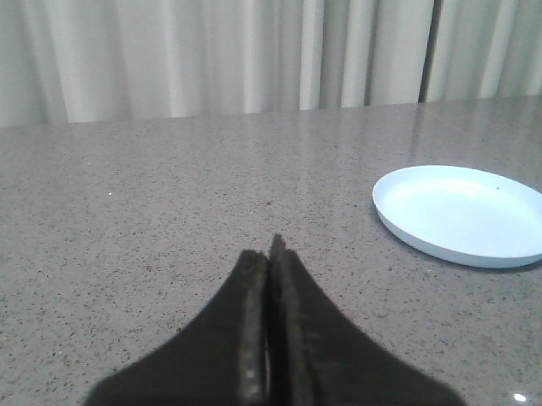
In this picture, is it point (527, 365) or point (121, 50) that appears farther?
point (121, 50)

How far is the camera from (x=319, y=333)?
77 mm

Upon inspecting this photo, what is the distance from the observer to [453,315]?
12.90 inches

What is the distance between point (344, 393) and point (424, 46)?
82.8 centimetres

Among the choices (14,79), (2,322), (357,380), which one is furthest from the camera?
(14,79)

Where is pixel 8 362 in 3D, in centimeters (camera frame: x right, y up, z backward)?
(-17.9, -10.9, -29.2)

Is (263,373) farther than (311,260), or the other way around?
(311,260)

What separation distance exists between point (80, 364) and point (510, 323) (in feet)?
1.01

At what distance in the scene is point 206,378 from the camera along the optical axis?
62 millimetres

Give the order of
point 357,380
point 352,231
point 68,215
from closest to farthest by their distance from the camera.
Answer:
point 357,380
point 352,231
point 68,215

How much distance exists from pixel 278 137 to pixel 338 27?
251 millimetres

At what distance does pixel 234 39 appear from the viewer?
71.5 centimetres

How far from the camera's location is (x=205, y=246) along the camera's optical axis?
40.6cm

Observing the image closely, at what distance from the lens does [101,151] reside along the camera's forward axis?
61.2 cm

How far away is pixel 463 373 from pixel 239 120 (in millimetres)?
549

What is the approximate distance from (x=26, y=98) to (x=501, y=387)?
0.76 meters

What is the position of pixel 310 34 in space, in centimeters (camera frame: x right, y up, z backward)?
(6.9, 29.4, -72.2)

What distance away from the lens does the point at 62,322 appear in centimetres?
32.4

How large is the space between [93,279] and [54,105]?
0.48 m

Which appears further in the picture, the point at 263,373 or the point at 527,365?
the point at 527,365

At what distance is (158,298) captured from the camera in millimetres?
345

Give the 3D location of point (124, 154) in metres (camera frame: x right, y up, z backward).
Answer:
(-0.210, 0.070, -0.602)

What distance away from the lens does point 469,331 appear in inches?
12.37
